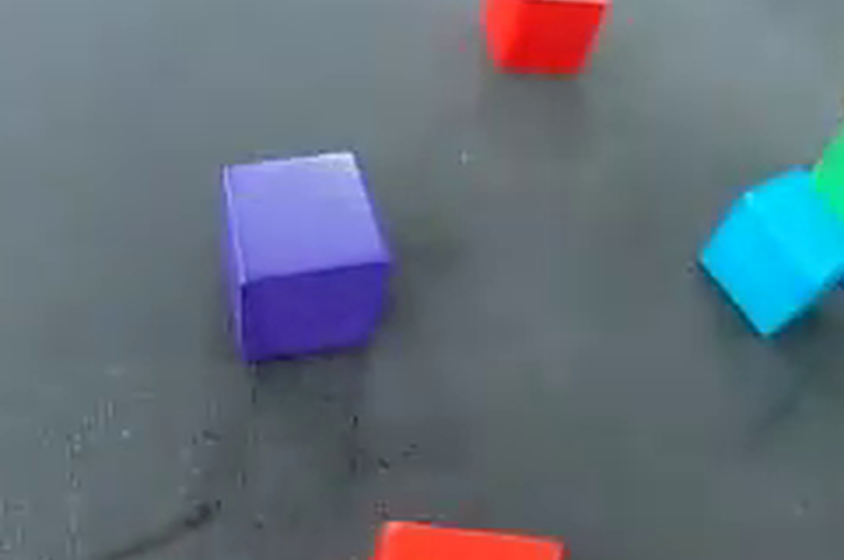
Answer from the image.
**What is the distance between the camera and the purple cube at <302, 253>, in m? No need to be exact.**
0.13 metres.

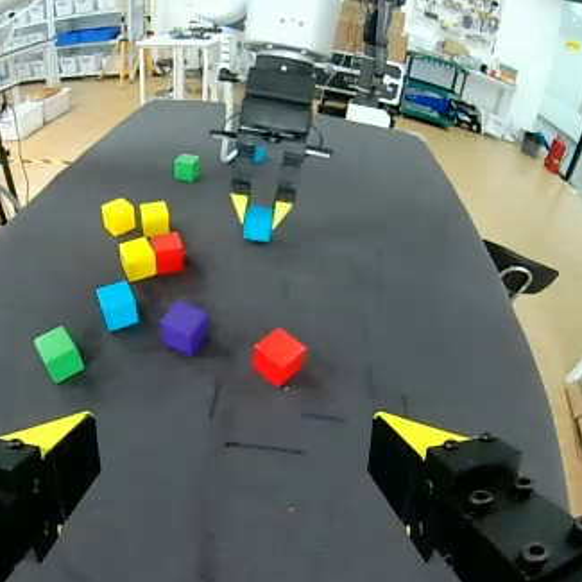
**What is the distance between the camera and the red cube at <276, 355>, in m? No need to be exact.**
0.29 metres.

